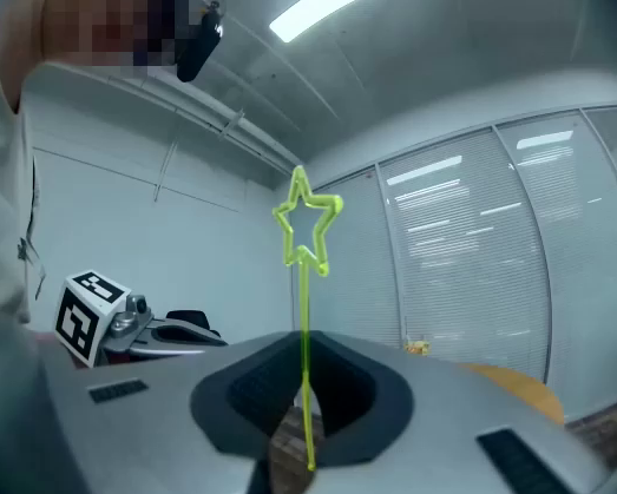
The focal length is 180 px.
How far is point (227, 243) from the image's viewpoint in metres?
1.656

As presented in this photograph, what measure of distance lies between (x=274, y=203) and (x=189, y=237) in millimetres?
1184

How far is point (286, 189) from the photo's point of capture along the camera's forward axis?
7.190 feet

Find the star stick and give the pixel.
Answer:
[306, 296]

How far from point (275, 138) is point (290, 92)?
659 millimetres

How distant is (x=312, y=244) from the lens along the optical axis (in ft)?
5.935

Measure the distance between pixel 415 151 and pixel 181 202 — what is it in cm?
210.2

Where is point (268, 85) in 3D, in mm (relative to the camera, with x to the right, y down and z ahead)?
(-488, -2034, 1742)

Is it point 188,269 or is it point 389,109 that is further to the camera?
point 389,109

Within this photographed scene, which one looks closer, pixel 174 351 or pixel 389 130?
pixel 174 351

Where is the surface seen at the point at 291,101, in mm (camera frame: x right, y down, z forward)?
(-210, -1970, 2010)

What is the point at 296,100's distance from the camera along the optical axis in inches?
78.75

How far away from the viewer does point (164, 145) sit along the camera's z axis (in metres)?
1.246

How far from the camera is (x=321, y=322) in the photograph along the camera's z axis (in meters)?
1.595

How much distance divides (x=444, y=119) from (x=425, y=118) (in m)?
0.175

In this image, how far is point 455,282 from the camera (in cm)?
102.0

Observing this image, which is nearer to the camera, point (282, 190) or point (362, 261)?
point (362, 261)

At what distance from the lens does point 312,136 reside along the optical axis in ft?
6.859
